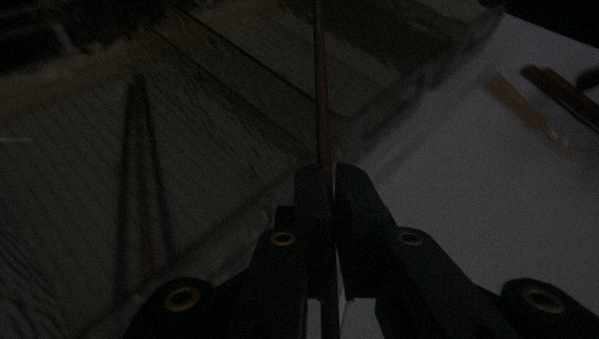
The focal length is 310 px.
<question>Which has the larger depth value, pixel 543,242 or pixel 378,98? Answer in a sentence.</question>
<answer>Of pixel 543,242 and pixel 378,98, the one farther from the camera is pixel 543,242.</answer>
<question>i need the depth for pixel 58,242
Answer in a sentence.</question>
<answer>The depth of pixel 58,242 is 20.7cm.</answer>
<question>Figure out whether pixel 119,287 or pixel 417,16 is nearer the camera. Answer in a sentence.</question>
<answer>Of pixel 417,16 and pixel 119,287, the shallower in depth is pixel 119,287.</answer>
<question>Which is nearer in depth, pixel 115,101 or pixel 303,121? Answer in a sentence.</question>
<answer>Comparing how far pixel 115,101 and pixel 303,121 are from the camera, the nearer is pixel 303,121.</answer>
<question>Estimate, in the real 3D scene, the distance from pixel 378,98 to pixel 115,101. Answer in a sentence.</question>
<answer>As the crow flies, pixel 378,98 to pixel 115,101 is 24.5cm.</answer>
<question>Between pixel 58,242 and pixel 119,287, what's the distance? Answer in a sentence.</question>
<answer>Between pixel 58,242 and pixel 119,287, the distance is 5.7cm.</answer>
